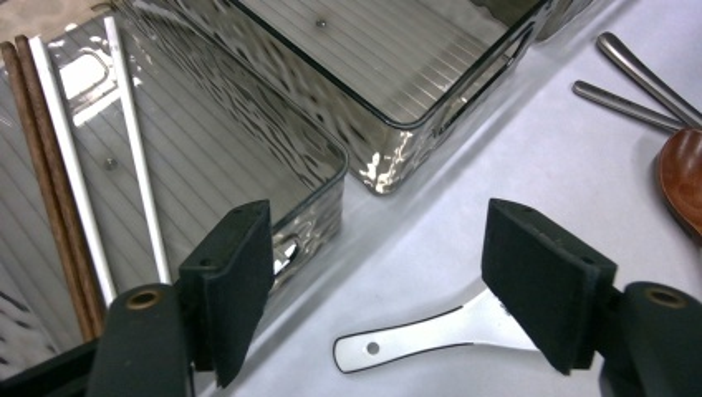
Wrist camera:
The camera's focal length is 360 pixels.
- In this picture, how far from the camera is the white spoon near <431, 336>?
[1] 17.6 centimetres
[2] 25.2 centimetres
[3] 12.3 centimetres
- 1
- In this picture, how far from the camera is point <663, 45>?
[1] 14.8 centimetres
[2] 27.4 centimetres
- 2
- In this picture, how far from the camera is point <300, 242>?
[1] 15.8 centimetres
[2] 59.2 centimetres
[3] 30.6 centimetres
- 1
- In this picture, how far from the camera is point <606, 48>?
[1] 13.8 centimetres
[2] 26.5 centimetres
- 2
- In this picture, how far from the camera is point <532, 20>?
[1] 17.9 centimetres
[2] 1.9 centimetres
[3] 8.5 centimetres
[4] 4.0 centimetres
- 1
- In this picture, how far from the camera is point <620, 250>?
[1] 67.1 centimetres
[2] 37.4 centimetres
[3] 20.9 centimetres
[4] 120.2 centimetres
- 3
